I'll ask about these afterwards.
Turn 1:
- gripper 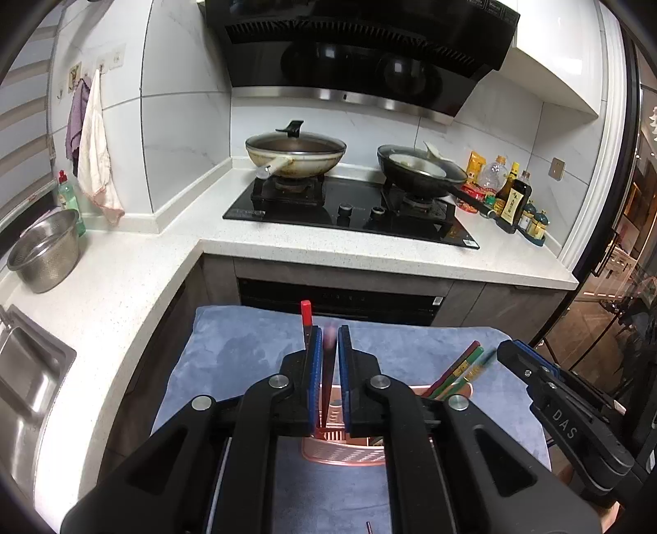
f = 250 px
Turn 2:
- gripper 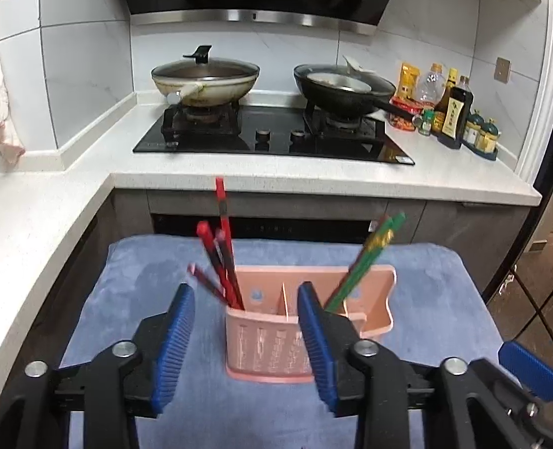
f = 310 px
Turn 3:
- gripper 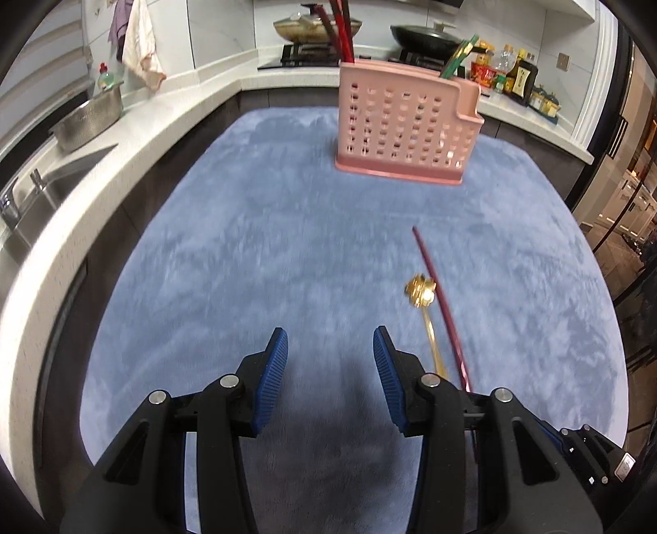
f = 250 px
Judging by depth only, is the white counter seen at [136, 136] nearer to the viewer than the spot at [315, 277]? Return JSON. {"answer": false}
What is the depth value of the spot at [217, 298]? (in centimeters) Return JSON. {"answer_cm": 20.7}
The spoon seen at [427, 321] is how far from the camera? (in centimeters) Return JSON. {"answer_cm": 19.9}
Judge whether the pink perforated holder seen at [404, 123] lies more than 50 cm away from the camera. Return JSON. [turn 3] {"answer": false}
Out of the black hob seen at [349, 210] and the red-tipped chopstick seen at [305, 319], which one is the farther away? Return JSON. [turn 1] {"answer": "black hob"}
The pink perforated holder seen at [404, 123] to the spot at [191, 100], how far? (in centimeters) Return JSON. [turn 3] {"answer_cm": 47.2}
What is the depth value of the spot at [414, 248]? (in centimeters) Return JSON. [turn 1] {"answer_cm": 62.6}
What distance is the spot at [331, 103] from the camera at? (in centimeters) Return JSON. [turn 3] {"answer_cm": 59.8}
